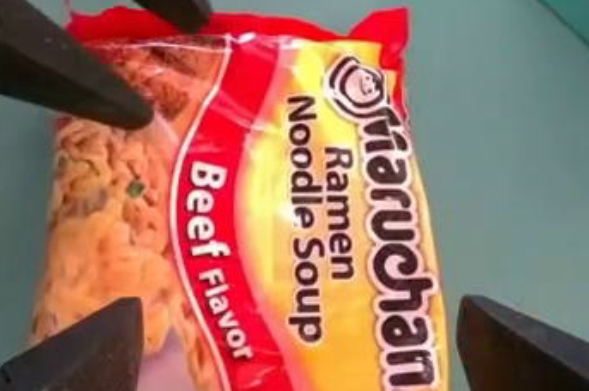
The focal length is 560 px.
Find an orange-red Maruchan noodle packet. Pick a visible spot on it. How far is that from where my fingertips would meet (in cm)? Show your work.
Where the fingertips would meet: pixel (315, 331), depth ≈ 10.9 cm
Orange-red Maruchan noodle packet: pixel (239, 211), depth ≈ 14.1 cm
Ahead = object depth - fingertip depth = 14.1 - 10.9 = 3.2 cm
Right of the fingertips ≈ -1.6 cm
Down from the fingertips ≈ -2.5 cm
Straight-line distance = √(ahead² + right² + down²) = √(3.2² + (-1.6)² + (-2.5)²) = 4.4 cm
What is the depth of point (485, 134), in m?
0.19
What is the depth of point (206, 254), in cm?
13.8
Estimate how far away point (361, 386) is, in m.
0.13
